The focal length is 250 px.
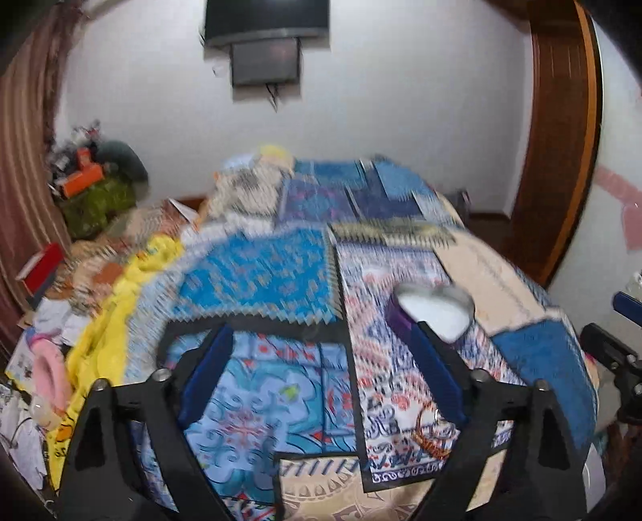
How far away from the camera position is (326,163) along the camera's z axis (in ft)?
2.996

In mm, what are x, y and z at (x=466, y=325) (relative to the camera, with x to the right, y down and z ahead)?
(143, 67, 207)

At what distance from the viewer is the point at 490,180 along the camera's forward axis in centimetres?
163.7

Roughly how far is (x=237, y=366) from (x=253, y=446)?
0.243 ft

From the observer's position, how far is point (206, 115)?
1.196 m

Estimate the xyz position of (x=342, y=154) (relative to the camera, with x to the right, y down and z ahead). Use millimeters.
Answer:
(133, -658, 1460)

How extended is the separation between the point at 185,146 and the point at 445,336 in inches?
65.22

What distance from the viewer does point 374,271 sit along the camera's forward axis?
0.323 metres

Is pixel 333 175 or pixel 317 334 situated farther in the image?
pixel 333 175

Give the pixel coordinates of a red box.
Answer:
(40, 268)

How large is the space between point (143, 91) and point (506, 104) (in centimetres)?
262.3

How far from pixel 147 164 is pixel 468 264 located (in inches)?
71.59

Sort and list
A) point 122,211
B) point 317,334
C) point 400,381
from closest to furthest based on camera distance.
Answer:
point 400,381 → point 317,334 → point 122,211

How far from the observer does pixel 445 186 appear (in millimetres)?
1649

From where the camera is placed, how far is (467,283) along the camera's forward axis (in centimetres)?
32.0

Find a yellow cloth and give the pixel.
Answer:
[108,304]

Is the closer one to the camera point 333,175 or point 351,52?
point 333,175

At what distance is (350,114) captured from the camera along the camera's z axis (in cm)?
130.9

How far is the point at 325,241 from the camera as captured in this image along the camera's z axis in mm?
396
